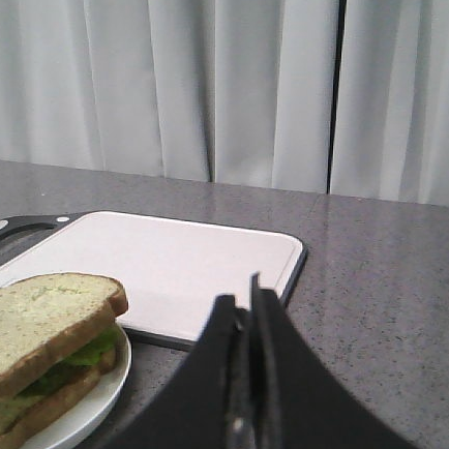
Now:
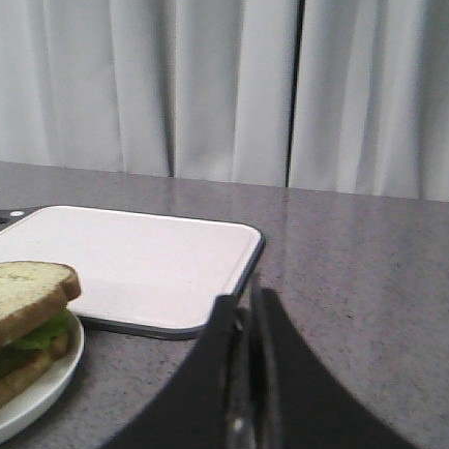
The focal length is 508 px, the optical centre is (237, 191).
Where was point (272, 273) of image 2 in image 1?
[316, 287]
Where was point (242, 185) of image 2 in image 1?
[282, 191]
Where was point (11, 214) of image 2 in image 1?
[58, 220]
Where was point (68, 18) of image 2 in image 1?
[112, 24]
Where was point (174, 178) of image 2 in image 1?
[213, 183]
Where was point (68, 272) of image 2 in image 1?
[115, 287]
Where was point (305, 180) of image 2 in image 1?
[347, 187]
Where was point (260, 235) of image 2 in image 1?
[302, 245]
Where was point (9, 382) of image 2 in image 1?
[60, 398]
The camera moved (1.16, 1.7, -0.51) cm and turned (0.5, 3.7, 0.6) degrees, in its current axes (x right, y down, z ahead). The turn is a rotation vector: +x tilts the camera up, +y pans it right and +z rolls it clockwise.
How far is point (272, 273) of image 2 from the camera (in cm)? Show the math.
In image 1: (316, 287)
Lens distortion: small
With the camera's turn undone = (316, 287) rotated by (-0.5, -3.7, -0.6) degrees = (284, 290)
Disparity in y = 290 - 273 = 17 px
Pixels from centre = 290 - 191 = 99 px
Depth = (focal length * move down - pixels from centre * move ahead) / disparity = (508 * 1.7 - 99 * (-0.51)) / 17 = (863.6 - (-50.49)) / 17 = 914.09 / 17 = 53.8 cm
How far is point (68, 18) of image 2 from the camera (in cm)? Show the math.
In image 1: (112, 24)
Lens distortion: small
With the camera's turn undone = (112, 24) rotated by (-0.5, -3.7, -0.6) degrees = (75, 27)
Disparity in y = 27 - 18 = 9 px, too small to triangulate
Depth by eye ~ 79.6 cm
